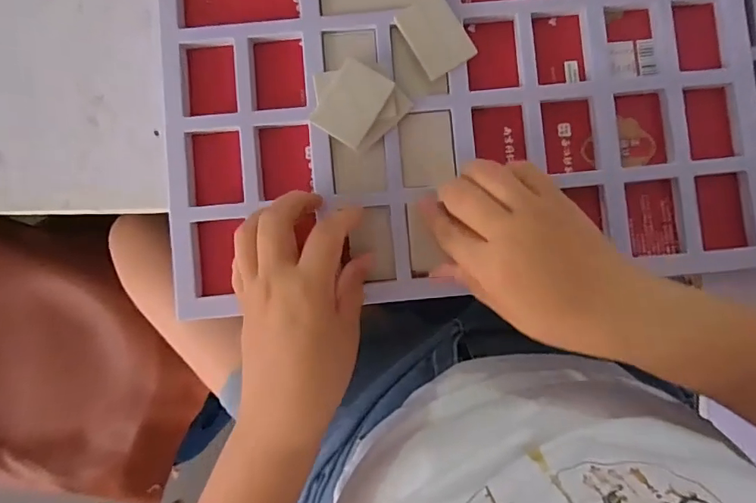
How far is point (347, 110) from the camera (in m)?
0.329
